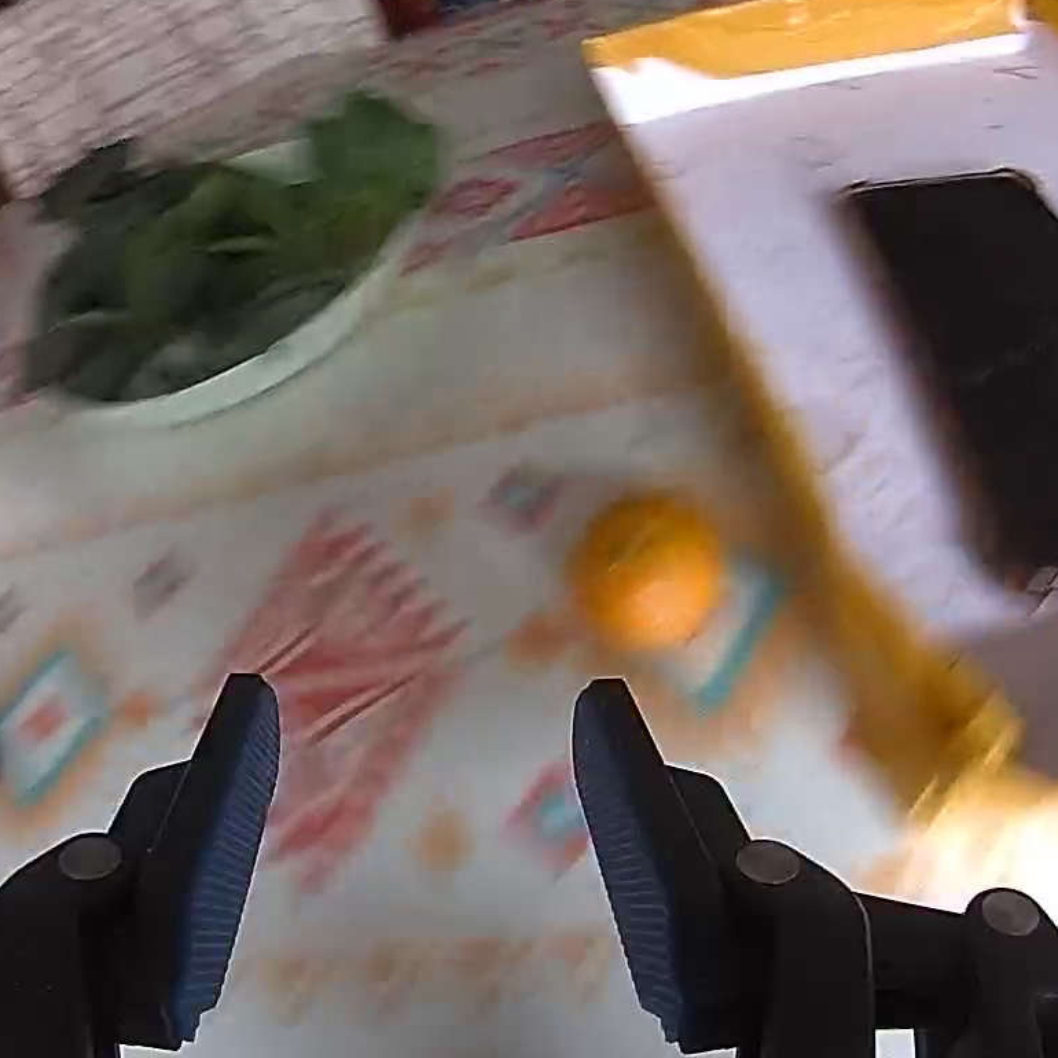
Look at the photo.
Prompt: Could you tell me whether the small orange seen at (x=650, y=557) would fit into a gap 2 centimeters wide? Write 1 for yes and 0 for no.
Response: 0

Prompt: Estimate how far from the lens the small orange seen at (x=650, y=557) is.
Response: 16.9 centimeters

